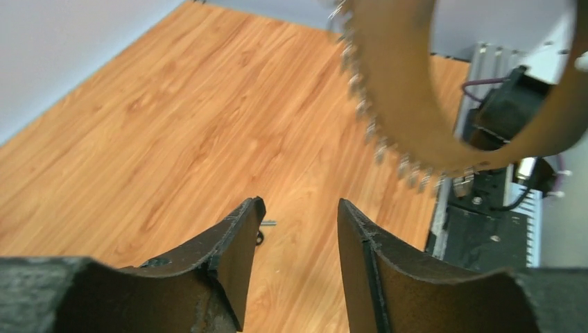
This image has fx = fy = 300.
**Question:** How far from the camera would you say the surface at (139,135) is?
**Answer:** 0.522 m

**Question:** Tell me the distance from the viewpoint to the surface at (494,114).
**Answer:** 0.349 m

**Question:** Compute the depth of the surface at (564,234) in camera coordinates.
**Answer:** 0.389 m

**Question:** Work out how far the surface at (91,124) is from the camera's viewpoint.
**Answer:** 0.543 m

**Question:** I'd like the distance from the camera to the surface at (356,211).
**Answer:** 0.121 m

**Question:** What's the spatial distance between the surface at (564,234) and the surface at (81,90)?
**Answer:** 0.849 m

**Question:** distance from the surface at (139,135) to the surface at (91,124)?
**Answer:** 0.106 m

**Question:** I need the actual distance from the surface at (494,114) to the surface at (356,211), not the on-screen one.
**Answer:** 0.318 m

